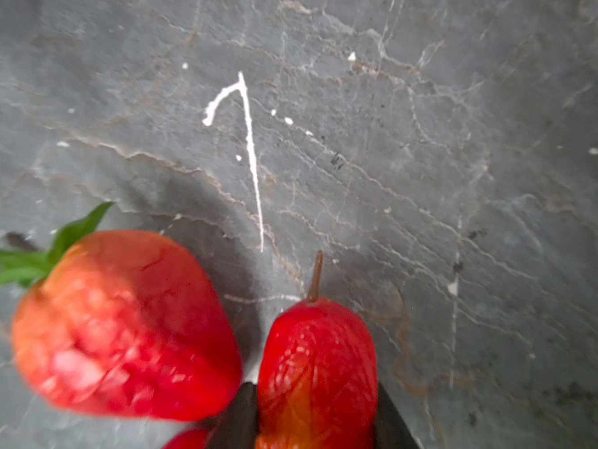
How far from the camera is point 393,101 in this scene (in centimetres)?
11.3

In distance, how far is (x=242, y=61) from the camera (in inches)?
4.88

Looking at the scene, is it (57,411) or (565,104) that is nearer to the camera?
(565,104)

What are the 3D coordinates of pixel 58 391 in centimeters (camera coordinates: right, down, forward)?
(-7.0, 4.6, 9.3)

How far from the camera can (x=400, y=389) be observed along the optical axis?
11.4 cm

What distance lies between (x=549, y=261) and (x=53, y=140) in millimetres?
209

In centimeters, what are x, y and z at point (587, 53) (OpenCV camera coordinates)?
(10.4, -5.7, 10.1)

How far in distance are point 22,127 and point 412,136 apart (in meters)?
0.171

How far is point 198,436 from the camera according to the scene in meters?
0.119

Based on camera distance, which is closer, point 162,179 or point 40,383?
point 40,383

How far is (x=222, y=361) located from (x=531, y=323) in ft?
0.373

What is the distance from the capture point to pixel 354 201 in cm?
11.6

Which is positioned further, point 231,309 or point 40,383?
point 231,309

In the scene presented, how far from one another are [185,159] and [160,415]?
89 mm

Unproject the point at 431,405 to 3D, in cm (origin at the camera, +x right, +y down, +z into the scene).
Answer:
(5.1, 6.4, 11.2)

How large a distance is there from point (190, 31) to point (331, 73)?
0.062 m

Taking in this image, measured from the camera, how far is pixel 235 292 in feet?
0.413

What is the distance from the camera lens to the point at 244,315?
12.5cm

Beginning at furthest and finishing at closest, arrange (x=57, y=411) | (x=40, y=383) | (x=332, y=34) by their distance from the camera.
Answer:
(x=57, y=411)
(x=332, y=34)
(x=40, y=383)

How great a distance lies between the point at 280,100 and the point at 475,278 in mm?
99

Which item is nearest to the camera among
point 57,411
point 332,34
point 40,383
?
point 40,383

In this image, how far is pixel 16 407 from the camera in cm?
14.5

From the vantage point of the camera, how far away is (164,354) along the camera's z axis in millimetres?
98
